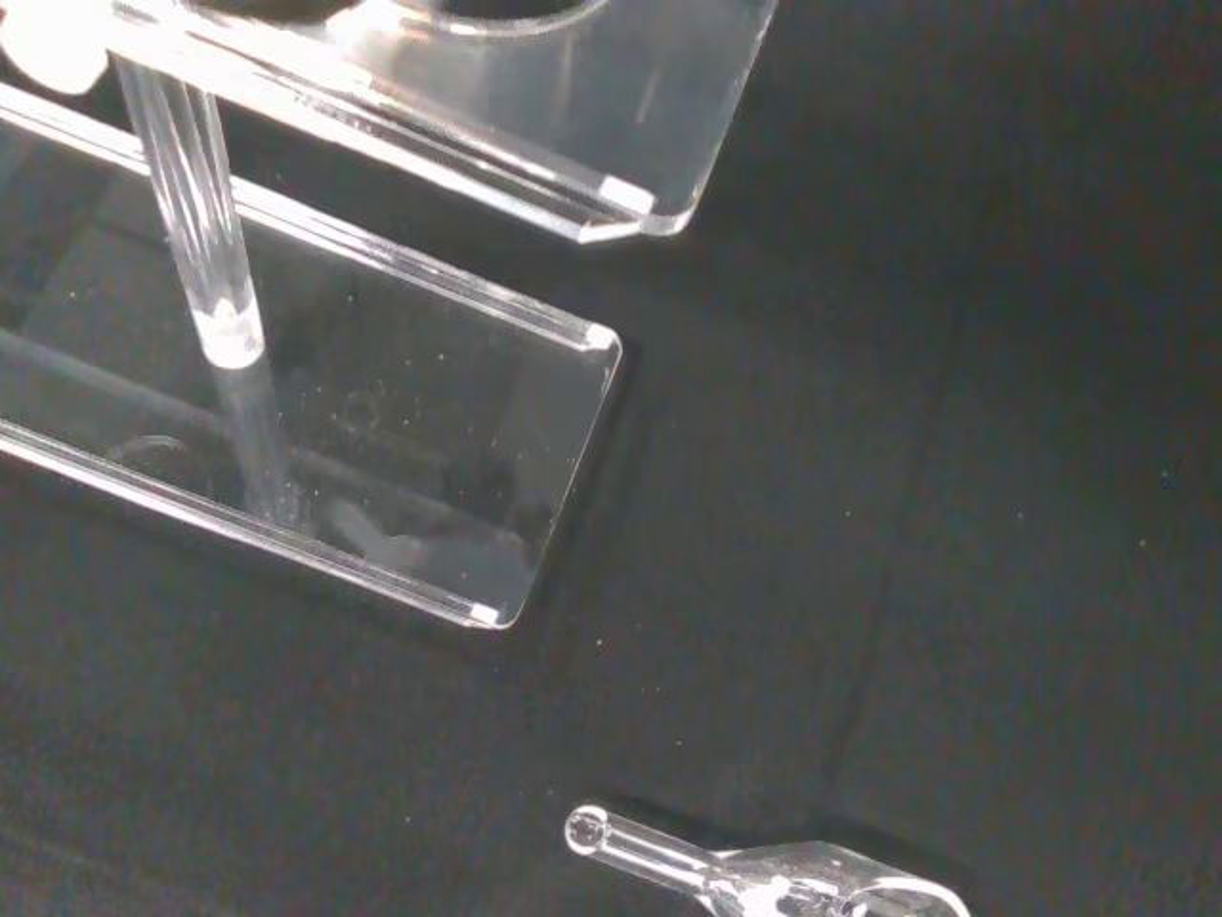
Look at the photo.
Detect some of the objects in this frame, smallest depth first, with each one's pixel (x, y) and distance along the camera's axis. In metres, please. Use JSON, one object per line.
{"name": "clear glass tube", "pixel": [178, 127], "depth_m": 0.230}
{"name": "clear glass tube", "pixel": [804, 879], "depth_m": 0.297}
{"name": "clear acrylic rack", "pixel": [241, 362], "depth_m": 0.321}

